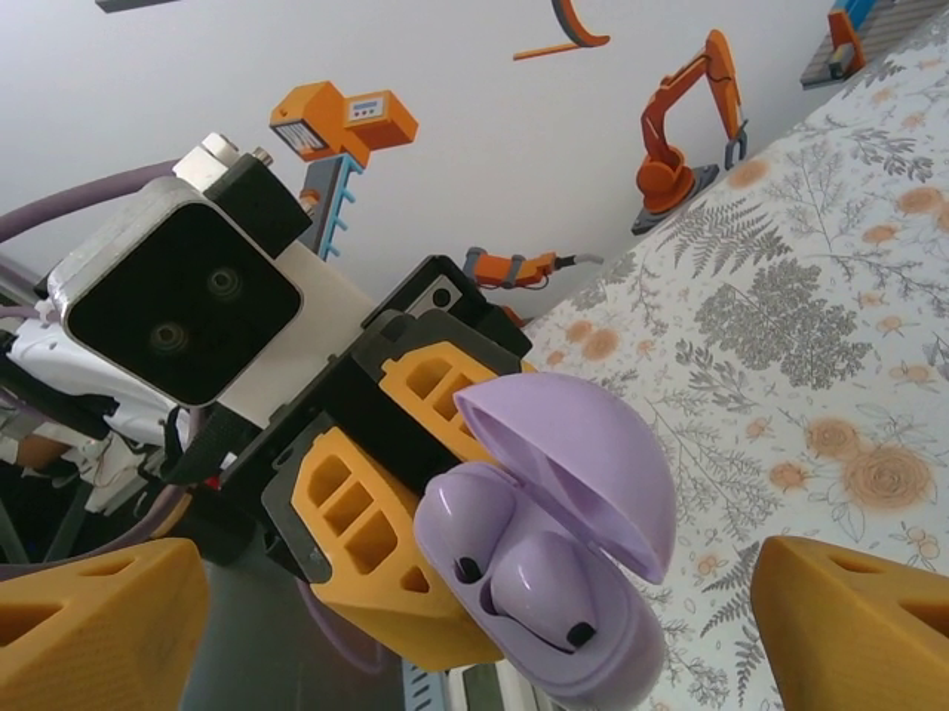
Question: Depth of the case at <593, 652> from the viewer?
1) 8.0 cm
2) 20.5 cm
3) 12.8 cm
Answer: 1

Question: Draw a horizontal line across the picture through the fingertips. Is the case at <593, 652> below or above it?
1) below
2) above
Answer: 1

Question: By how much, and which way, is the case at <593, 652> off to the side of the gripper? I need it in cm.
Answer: Right 1.6 cm

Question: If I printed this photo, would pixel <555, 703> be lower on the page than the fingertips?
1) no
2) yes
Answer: 2

